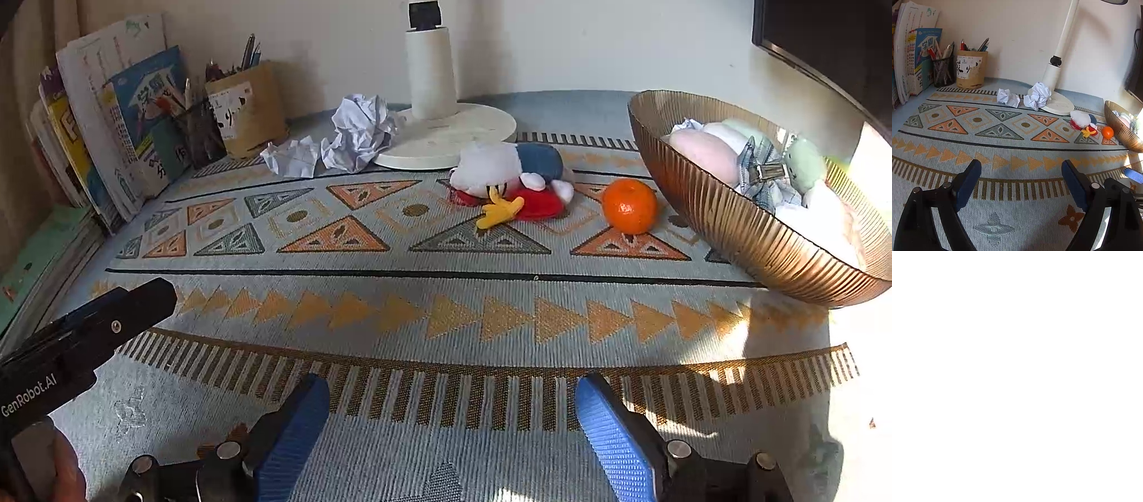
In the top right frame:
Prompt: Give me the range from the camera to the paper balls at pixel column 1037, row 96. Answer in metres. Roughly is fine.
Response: The depth is 0.27 metres.

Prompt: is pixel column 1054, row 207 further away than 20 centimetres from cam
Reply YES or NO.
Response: NO.

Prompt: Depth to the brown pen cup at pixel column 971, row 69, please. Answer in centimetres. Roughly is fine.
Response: Approximately 30 centimetres.

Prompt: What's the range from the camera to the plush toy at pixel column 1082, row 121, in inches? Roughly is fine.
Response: Maybe 10 inches.

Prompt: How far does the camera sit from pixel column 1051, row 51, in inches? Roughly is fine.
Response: Approximately 14 inches.

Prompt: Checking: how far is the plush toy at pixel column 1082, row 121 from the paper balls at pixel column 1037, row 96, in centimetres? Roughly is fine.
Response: roughly 13 centimetres

